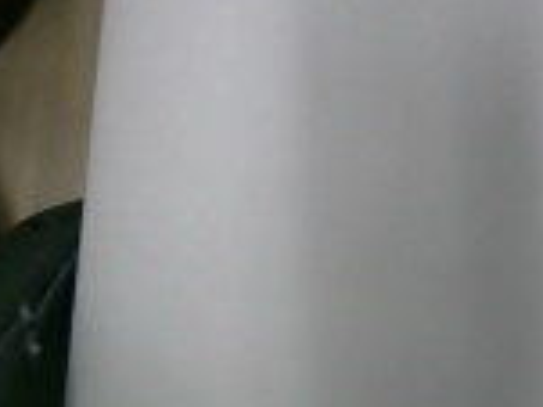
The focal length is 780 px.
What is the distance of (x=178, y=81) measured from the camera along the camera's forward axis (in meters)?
0.062

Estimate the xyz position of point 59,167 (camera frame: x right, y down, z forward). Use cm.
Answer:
(-4.6, -0.8, 17.8)

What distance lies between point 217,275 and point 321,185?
11 millimetres

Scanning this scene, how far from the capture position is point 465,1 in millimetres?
54

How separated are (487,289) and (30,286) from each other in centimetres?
4.4

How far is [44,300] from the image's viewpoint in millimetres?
76

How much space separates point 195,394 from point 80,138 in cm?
12.6

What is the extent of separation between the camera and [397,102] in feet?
0.181

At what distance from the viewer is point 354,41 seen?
0.183 ft

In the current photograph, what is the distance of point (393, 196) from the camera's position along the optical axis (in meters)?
0.055

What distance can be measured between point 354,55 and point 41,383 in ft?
0.139

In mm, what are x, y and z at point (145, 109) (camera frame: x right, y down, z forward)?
(-10, -8, 65)

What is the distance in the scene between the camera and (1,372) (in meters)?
0.068

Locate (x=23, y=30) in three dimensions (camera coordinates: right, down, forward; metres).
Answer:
(-0.057, -0.040, 0.186)

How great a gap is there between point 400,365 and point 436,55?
2.2cm

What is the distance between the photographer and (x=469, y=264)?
0.178ft

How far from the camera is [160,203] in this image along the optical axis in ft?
0.208

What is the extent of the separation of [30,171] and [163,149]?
0.407 feet
